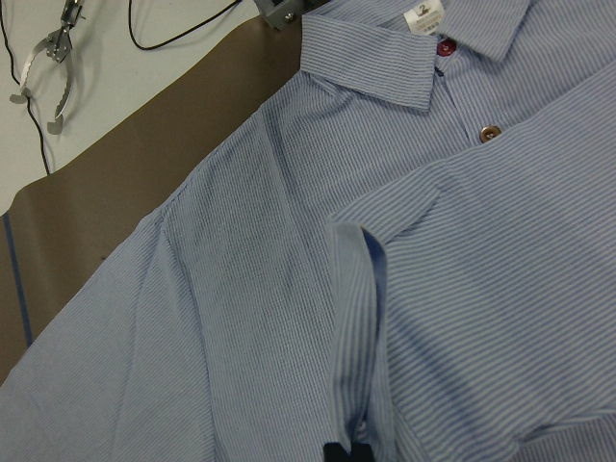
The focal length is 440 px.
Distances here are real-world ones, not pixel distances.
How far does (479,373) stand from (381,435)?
0.071 metres

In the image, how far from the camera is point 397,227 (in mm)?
267

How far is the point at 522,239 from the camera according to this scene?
0.809 feet

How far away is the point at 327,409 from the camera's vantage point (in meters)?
0.302

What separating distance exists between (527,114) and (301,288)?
0.626ft

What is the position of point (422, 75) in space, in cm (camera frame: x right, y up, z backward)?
(7.8, 10.7, -30.8)

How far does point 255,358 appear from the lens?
33.4 centimetres

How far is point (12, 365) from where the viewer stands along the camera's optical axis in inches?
17.72

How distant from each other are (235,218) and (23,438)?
310mm

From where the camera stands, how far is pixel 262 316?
0.338 metres

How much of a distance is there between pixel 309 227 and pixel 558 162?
167 mm

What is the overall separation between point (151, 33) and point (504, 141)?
49.8 cm

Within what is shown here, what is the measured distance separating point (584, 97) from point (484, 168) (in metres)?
0.071

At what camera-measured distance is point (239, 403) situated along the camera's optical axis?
33.4 cm

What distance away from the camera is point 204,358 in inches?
13.97

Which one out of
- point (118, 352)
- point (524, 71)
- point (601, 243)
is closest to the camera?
point (601, 243)

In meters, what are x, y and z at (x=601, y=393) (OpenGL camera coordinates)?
(0.140, -0.078, -0.212)

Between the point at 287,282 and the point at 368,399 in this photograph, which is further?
the point at 287,282

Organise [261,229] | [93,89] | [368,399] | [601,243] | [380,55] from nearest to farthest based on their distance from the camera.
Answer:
[368,399], [601,243], [380,55], [261,229], [93,89]

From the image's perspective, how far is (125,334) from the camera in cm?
39.3

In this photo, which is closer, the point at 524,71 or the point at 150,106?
the point at 524,71

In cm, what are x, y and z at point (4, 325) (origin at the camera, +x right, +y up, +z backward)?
(-31.9, -10.1, -46.4)
